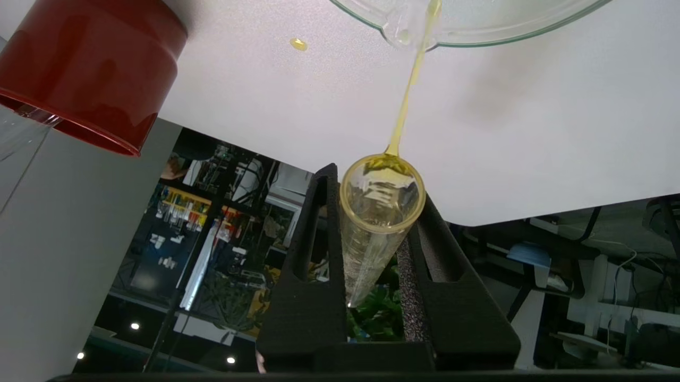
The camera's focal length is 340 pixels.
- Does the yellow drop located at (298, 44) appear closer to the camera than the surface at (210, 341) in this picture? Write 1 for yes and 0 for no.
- 1
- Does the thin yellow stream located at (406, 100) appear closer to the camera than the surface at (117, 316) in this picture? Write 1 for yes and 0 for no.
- 1
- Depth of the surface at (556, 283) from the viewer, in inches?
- Approx. 87.7 inches.
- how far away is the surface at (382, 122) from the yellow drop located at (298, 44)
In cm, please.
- Approx. 9.2 centimeters.
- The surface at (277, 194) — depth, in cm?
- Approx. 276.5 centimeters.
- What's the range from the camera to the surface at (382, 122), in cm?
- Approx. 26.8 centimeters.
